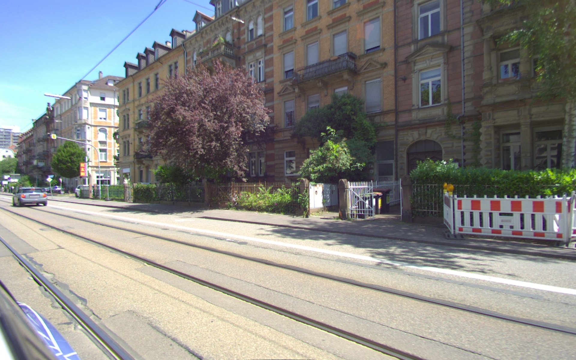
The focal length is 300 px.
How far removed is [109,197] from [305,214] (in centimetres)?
2526

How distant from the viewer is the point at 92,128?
5633cm

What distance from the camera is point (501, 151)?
13.5 meters

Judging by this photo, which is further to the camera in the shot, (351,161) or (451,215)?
(351,161)

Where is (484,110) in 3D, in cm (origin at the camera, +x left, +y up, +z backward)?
(-825, 274, -1231)

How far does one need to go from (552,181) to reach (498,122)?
497 cm

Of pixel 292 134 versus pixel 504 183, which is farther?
pixel 292 134

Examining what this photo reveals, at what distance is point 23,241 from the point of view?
27.1 feet

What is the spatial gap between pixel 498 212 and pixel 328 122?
1022cm

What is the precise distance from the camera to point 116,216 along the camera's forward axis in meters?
15.3

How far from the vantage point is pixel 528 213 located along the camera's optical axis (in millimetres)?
8250

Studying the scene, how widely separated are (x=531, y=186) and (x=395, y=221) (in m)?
3.85

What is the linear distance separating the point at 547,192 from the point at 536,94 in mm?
5116

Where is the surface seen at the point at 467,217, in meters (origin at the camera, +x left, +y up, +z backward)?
(-5.56, -1.13, -9.05)

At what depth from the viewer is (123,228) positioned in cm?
1065

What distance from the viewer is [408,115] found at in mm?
16201

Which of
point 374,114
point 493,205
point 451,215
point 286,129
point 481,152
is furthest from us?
point 286,129

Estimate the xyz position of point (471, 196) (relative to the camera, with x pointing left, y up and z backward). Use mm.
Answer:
(-4764, -442, -7572)

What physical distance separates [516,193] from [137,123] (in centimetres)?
3774

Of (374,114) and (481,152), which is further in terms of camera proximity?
(374,114)

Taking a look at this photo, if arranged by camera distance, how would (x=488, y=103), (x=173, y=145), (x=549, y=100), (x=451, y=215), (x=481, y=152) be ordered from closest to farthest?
1. (x=451, y=215)
2. (x=549, y=100)
3. (x=488, y=103)
4. (x=481, y=152)
5. (x=173, y=145)

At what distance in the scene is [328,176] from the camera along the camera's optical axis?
15003 mm

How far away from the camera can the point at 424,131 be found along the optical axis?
51.0 ft
